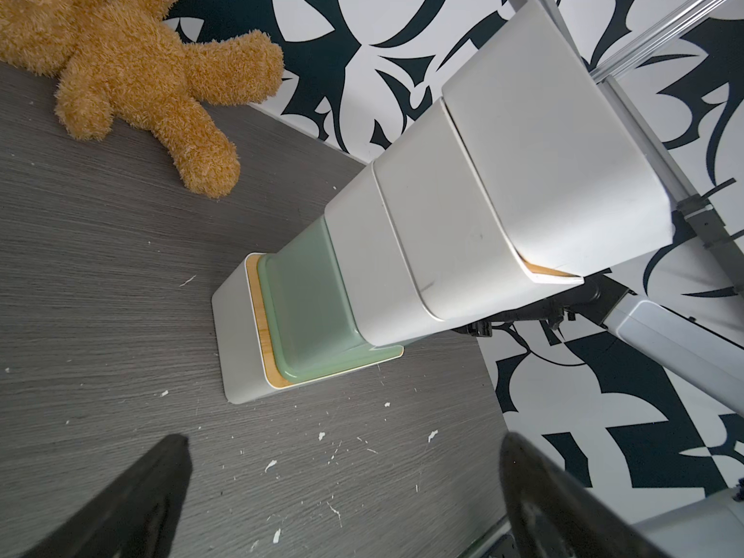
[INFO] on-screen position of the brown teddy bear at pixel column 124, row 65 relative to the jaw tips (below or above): above
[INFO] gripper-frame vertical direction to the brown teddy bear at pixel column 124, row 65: up
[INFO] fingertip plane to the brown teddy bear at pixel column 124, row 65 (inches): 13.5
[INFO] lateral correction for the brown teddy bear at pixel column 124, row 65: left
